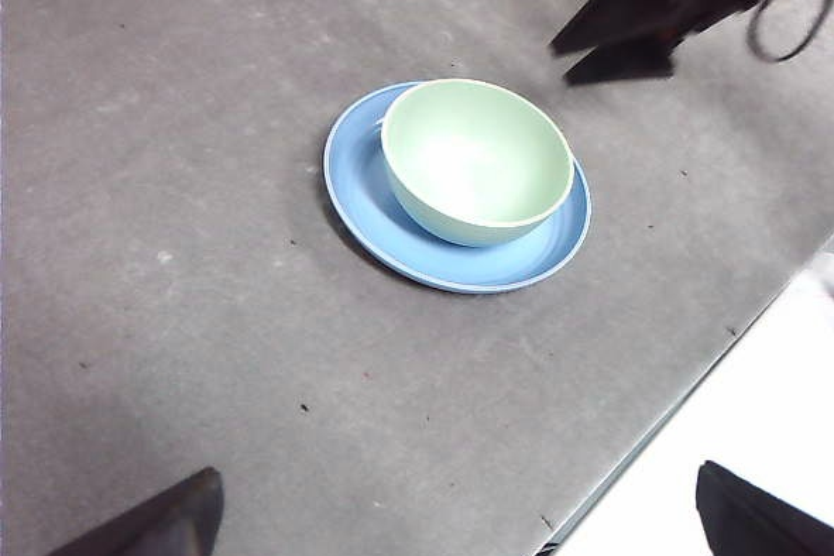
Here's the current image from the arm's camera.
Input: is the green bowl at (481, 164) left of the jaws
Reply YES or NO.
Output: NO
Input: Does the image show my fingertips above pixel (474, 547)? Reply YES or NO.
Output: YES.
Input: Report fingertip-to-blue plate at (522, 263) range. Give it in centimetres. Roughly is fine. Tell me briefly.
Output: Something like 35 centimeters.
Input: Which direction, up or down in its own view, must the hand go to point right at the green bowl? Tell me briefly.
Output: Direction: up.
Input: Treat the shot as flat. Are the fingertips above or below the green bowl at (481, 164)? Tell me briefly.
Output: The fingertips appear below the green bowl at (481, 164) in the shot.
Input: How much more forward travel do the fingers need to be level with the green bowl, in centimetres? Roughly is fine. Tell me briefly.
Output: Roughly 41 centimeters ahead of the tips.
